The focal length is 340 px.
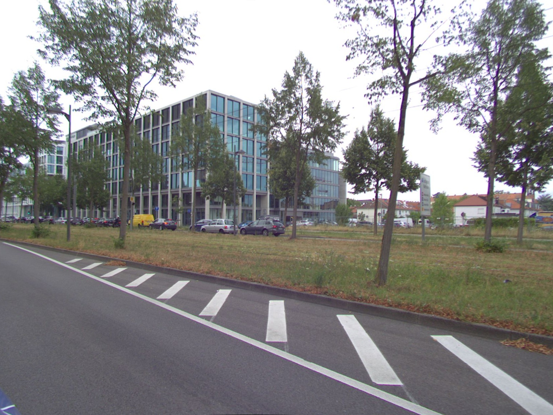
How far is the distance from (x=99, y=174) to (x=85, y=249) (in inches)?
1182

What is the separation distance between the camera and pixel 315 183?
122 feet

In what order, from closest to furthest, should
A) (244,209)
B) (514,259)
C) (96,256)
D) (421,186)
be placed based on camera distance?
(96,256) < (514,259) < (421,186) < (244,209)

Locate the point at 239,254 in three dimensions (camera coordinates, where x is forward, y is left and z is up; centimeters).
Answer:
(1223, 132, -161)

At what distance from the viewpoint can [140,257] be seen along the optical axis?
388 inches

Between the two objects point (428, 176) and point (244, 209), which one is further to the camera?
point (244, 209)

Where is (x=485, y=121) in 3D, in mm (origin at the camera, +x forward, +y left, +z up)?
(15328, -8865, 3552)

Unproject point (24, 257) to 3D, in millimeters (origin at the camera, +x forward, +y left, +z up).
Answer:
(11421, 8756, -1704)

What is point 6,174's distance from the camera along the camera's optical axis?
25.0 meters

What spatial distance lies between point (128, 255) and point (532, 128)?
2536cm

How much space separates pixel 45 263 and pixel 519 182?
27.9 m

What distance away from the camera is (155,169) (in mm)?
35668

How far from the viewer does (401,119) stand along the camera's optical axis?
6269mm

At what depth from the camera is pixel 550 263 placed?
10.9 metres

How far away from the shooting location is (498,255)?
45.7 feet

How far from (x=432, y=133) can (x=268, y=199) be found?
57133mm

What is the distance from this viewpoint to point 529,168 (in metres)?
24.4

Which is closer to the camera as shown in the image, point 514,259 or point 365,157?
point 514,259

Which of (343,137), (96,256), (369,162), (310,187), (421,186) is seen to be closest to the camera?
(96,256)

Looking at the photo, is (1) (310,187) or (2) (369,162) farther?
(1) (310,187)

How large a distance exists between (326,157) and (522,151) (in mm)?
13471

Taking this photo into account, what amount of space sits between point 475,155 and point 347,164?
9.44 meters

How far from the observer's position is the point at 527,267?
9.47 metres
